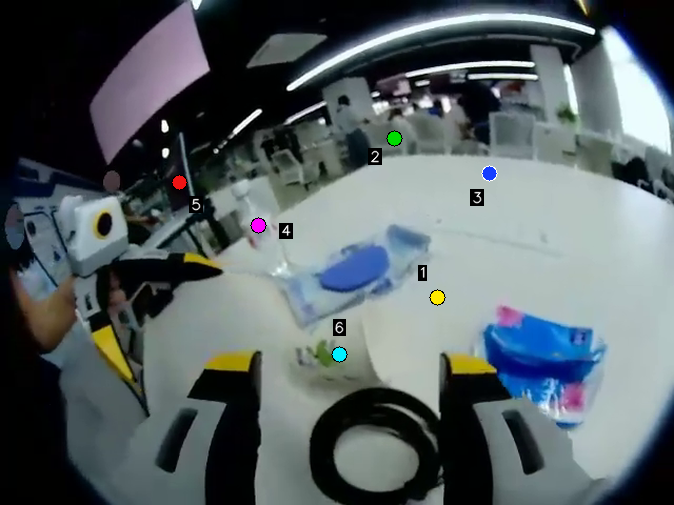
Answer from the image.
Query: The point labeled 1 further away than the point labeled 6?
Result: Yes
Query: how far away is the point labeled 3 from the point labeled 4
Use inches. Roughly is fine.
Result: 24 inches
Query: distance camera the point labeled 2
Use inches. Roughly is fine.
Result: 101 inches
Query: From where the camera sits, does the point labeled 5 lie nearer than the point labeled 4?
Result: No
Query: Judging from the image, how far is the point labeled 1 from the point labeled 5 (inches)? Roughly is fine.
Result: 29 inches
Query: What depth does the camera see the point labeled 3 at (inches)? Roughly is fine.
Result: 21 inches
